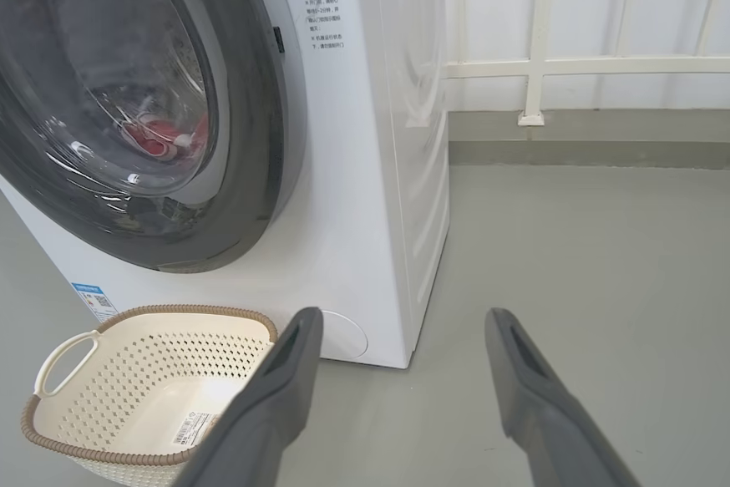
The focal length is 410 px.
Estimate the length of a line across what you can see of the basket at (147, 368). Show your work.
True size ≈ 23.3 cm
Edges: (78, 462), (194, 306)
Size in pixels = √((194 - 78)² + (462 - 306)²) = 194 px
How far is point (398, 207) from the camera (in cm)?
46.9
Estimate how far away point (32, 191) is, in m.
0.51
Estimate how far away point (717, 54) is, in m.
0.96
